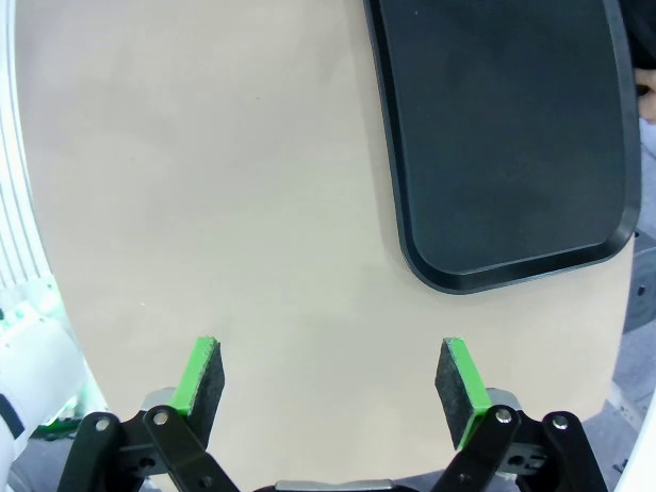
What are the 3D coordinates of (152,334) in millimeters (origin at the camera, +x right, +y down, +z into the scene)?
(-165, 83, 329)

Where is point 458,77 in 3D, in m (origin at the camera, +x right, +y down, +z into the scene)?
(0.104, -0.136, 0.278)

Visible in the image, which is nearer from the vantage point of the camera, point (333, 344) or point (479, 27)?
point (479, 27)

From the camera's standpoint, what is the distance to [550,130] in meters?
0.291

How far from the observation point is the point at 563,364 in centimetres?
36.4

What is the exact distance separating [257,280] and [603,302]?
366 mm

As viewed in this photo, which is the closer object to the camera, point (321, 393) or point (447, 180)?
point (447, 180)

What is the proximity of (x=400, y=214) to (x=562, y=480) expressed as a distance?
246mm

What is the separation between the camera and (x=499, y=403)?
0.310 ft

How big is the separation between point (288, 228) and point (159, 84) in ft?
0.526

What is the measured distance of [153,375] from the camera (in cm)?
34.2

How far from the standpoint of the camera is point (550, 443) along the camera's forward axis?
7.7 cm

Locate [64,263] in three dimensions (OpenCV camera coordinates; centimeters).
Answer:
(-25.2, 1.5, 30.7)

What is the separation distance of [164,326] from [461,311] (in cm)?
27.4

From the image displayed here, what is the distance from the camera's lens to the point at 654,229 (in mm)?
1263

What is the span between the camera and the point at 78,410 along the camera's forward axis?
489 millimetres

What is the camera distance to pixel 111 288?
0.316m

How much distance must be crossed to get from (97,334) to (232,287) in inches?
6.19

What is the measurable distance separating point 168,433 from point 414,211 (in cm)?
26.2

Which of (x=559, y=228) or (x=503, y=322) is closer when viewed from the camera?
(x=559, y=228)

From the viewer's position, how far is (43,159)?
0.280 metres
